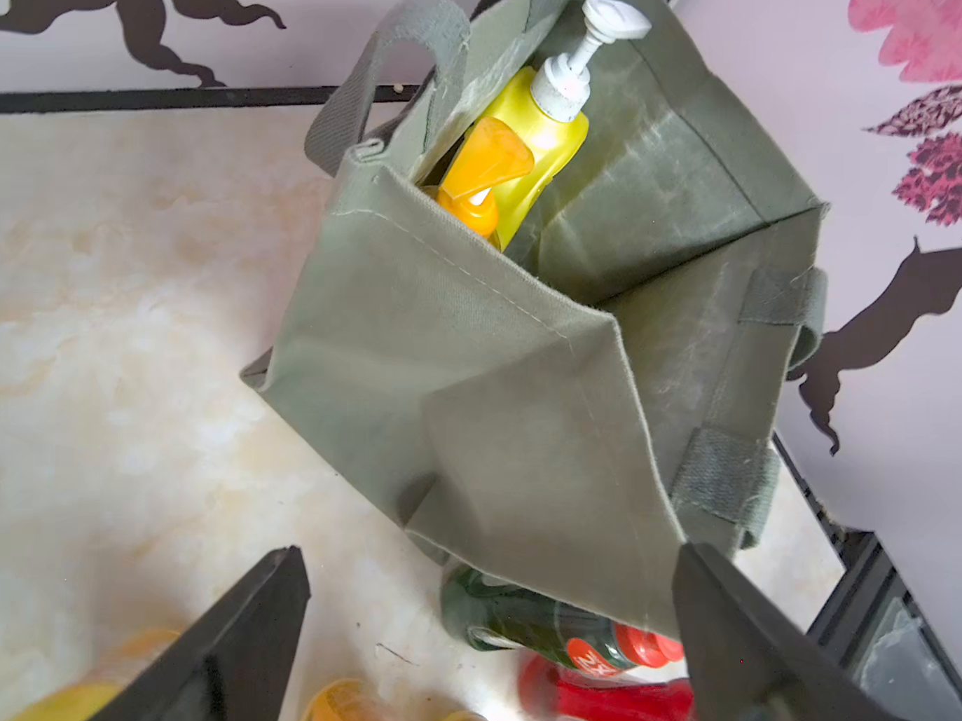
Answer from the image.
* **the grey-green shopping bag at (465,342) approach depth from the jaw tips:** 11.2 cm.
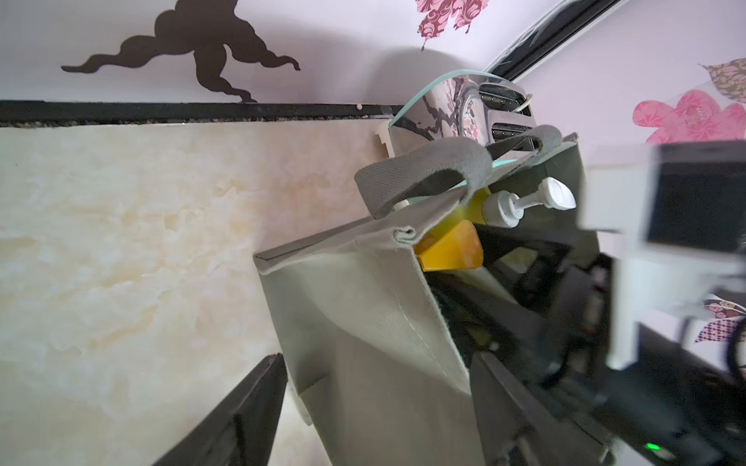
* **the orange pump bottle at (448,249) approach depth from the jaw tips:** 8.6 cm.
